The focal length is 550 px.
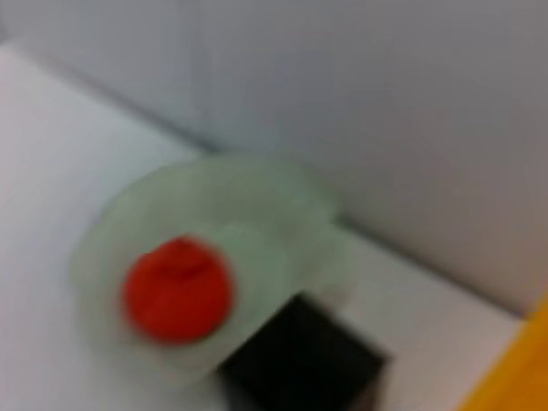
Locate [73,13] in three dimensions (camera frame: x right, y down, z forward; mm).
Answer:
(-227, -218, 638)

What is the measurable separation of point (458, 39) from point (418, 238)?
192 mm

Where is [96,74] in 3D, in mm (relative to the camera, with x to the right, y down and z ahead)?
(-219, -162, 691)

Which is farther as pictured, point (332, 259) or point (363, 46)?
point (332, 259)

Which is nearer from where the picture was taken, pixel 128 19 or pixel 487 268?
pixel 487 268

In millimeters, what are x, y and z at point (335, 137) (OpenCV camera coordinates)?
(53, -59, 476)

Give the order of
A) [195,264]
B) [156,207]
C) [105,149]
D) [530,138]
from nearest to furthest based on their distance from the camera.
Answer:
1. [530,138]
2. [195,264]
3. [156,207]
4. [105,149]

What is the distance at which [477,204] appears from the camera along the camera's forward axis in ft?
1.38

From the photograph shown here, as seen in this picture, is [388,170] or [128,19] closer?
[388,170]

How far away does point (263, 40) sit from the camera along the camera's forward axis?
462 mm

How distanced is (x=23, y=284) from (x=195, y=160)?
0.19m

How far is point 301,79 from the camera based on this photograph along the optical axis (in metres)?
0.46

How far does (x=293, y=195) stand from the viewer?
496 mm

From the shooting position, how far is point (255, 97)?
51.5 centimetres

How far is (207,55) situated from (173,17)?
0.151ft

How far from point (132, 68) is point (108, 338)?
31.6cm

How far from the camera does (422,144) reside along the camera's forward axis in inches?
16.47

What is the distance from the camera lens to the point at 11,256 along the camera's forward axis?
52.0 centimetres

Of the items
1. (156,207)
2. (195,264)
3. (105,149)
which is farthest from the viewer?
(105,149)

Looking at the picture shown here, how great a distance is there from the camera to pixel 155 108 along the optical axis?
65.0 cm

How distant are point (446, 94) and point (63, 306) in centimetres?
35.4

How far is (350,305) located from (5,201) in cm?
36.4

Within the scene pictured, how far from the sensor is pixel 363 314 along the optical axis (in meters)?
0.45
